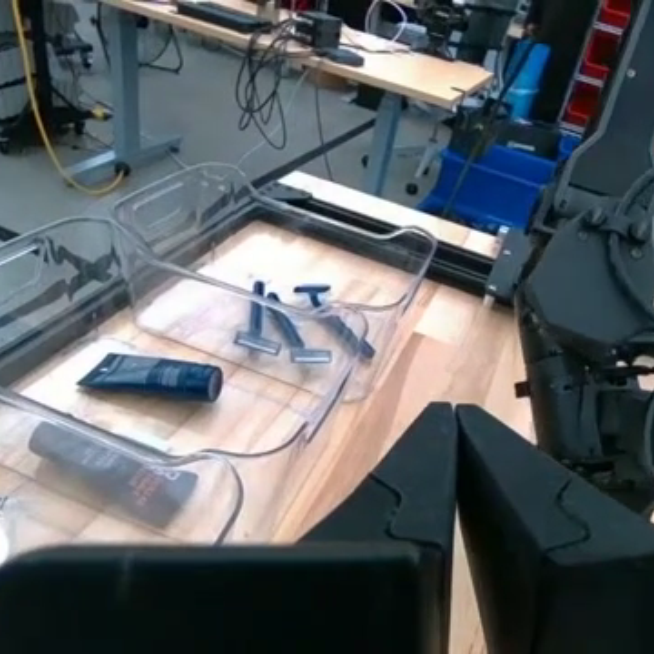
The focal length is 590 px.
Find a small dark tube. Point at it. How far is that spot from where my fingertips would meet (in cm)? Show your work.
Where the fingertips would meet: pixel (457, 435), depth ~ 11.0 cm
Small dark tube: pixel (166, 378), depth ~ 44.4 cm
Forward = object depth - fingertip depth = 44.4 - 11.0 = 33.4 cm
Right of the fingertips ~ -18.9 cm
Down from the fingertips ~ 1.6 cm
Straight-line distance = sqrt(forward**2 + right**2 + down**2) = sqrt(33.4**2 + (-18.9)**2 + 1.6**2) = 38.4 cm
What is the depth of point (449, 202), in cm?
258.7
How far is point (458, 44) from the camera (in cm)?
268.9
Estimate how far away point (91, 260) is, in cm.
47.6
